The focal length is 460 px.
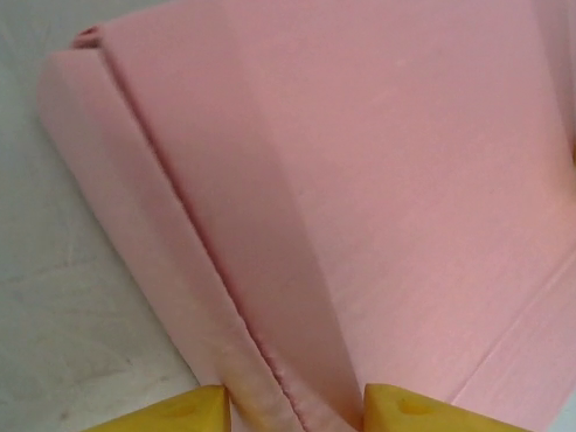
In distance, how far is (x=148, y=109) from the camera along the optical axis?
0.232 feet

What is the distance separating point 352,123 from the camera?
0.093 metres

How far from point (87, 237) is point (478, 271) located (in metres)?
0.094

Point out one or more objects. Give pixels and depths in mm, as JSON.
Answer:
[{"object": "paper box", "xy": [391, 166], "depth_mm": 99}]

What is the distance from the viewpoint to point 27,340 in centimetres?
9.4

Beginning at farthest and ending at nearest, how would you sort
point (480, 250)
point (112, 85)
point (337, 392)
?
1. point (480, 250)
2. point (337, 392)
3. point (112, 85)

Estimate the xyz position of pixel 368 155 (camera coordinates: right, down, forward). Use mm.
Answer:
(17, -12, 95)

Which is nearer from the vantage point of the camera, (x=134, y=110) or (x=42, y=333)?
(x=134, y=110)

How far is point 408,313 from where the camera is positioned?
102mm

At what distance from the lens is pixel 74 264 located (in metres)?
0.099

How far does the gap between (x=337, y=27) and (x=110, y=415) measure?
0.318 feet

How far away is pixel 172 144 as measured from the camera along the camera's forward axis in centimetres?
7.3

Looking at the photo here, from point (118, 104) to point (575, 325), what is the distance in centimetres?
15.2

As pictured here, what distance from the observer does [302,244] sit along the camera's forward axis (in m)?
0.086

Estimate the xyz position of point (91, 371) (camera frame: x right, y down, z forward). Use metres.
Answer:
(-0.044, 0.035, 0.100)

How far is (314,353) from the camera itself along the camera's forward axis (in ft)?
0.286

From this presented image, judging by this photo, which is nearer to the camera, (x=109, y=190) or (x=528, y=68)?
(x=109, y=190)

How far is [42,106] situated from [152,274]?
1.53 inches
